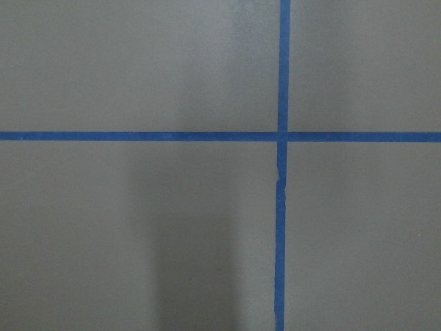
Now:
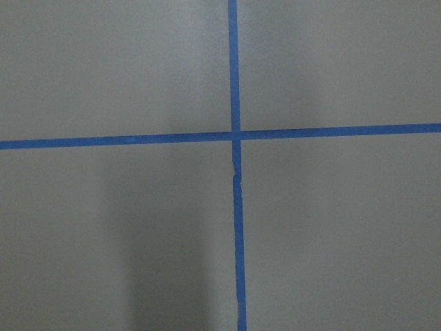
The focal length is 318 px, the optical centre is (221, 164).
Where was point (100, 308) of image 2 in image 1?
[131, 310]
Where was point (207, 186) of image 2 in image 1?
[248, 190]
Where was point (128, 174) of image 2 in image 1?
[163, 173]
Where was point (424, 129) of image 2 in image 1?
out of view
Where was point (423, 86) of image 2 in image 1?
out of view
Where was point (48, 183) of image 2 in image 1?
[79, 179]
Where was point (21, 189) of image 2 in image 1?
[51, 184]
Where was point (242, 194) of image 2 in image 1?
[285, 201]
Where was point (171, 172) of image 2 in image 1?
[209, 173]
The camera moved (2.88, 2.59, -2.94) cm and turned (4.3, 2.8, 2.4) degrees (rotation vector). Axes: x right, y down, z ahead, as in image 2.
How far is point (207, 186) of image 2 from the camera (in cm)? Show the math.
Match in image 1: (248, 190)
Lens distortion: small
Without the rotation = (248, 190) rotated by (-4.3, -2.8, -2.4) degrees = (234, 213)
Parallax in x = 234 - 207 = 27 px
Pixels from centre = 234 - 221 = 13 px
Depth = (focal length * move right - pixels from centre * move ahead) / parallax = (318 * 2.88 - 13 * (-2.94)) / 27 = (915.84 - (-38.22)) / 27 = 954.06 / 27 = 35.3 cm
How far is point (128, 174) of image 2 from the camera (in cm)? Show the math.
Match in image 1: (163, 173)
Lens distortion: small
Without the rotation = (163, 173) rotated by (-4.3, -2.8, -2.4) degrees = (147, 200)
Parallax in y = 200 - 174 = 26 px
Pixels from centre = 200 - 164 = 36 px
Depth = (focal length * move down - pixels from centre * move ahead) / parallax = (318 * 2.59 - 36 * (-2.94)) / 26 = (823.62 - (-105.84)) / 26 = 929.46 / 26 = 35.7 cm
